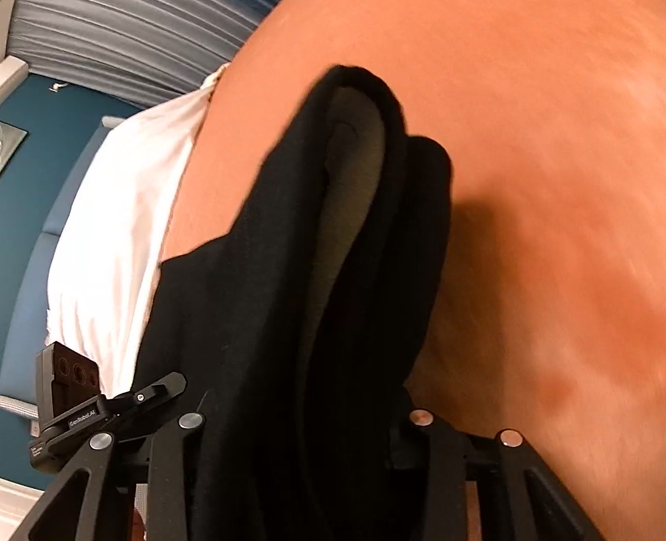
Prompt: Guess how far point (109,391) is from the lens. (in meters) Round it.
Response: 0.69

Prompt: How much greater is the camera distance to point (97,214) than to point (325,36)? (in meters) Round it.
Response: 0.44

Prompt: What's the depth to point (262,26)? (in meters) Round it.
Response: 1.09

Prompt: Is point (370,159) farther from the camera than point (517,183), or is it the other way around?
Response: point (517,183)

Prompt: From where this photo was taken, how far away is point (219,203)? (in meters) Round it.
Response: 0.46

Prompt: How far apart, point to point, are point (219,203) and point (97,214)? (in meters) Round it.
Response: 0.74

